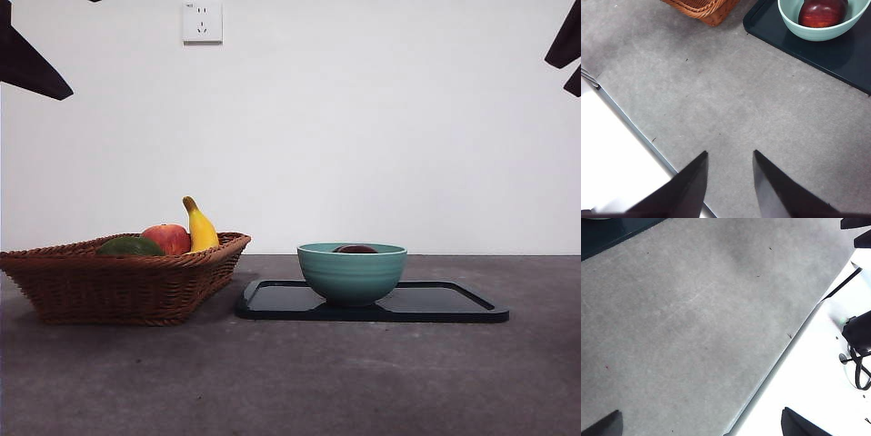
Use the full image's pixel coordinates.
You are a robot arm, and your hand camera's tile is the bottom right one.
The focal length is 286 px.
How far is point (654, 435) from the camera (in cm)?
29.8
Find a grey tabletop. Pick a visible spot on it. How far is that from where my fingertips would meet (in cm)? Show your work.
Where the fingertips would meet: pixel (705, 416), depth ≈ 12.3 cm
Grey tabletop: pixel (679, 342), depth ≈ 34.8 cm
Ahead = object depth - fingertip depth = 34.8 - 12.3 = 22.5 cm
Right of the fingertips ≈ -2.9 cm
Down from the fingertips ≈ -3.7 cm
Distance = √(ahead² + right² + down²) = √(22.5² + (-2.9)² + (-3.7)²) = 23.0 cm
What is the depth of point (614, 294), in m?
0.329
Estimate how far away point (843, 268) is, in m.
0.580
